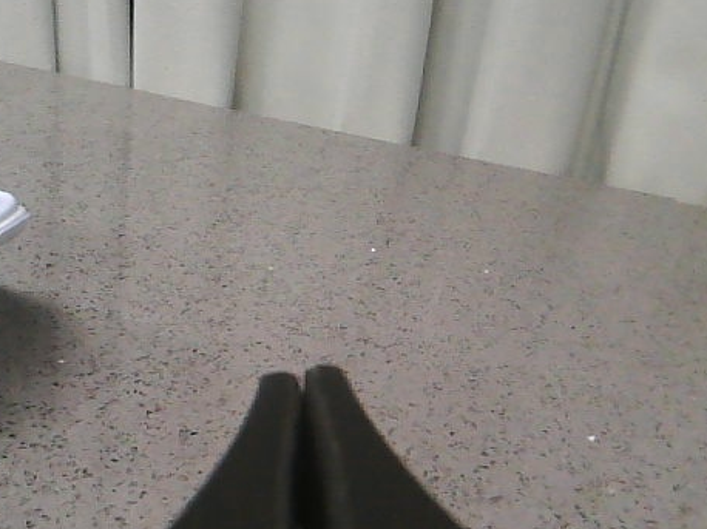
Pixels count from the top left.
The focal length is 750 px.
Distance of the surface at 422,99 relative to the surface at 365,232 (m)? About 0.207 m.
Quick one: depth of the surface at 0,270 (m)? About 0.401 m.
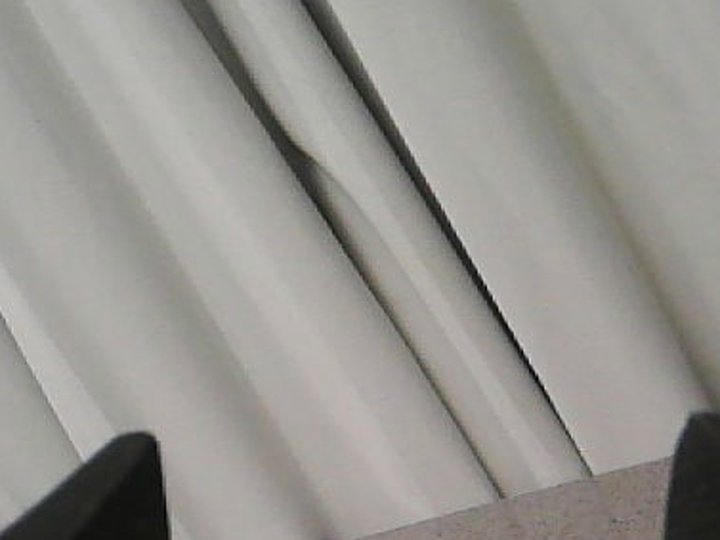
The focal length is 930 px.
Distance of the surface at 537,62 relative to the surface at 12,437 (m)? About 0.585 m.
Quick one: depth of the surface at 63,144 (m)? About 0.747 m.
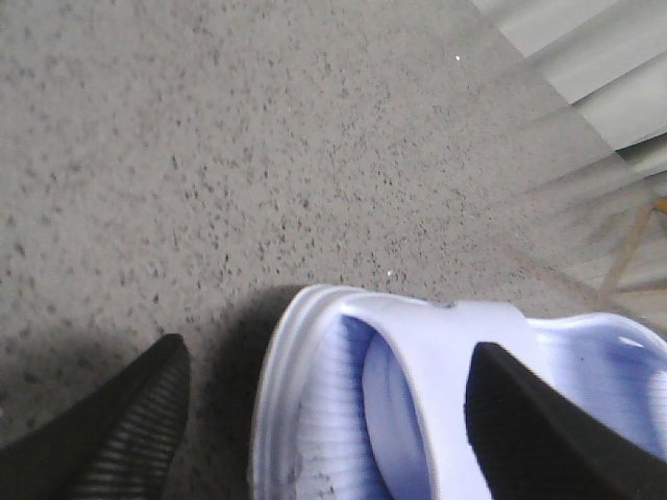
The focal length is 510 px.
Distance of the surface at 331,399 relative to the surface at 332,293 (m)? About 0.034 m.
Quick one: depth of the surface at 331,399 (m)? About 0.162 m.
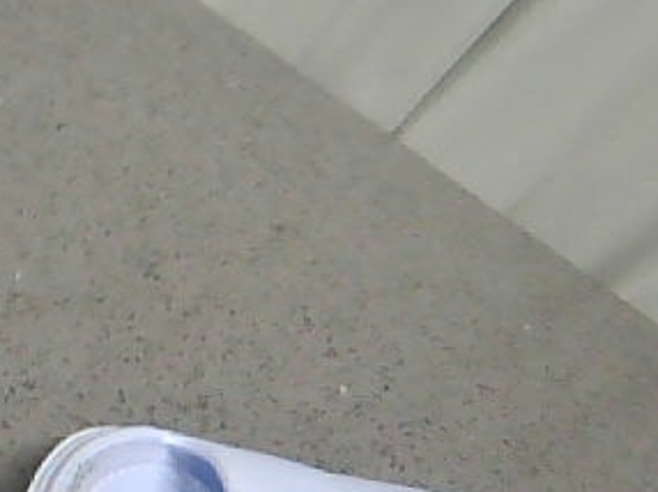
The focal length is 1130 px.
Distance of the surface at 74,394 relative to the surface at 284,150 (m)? About 0.229 m.
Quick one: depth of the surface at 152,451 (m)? About 0.308 m.
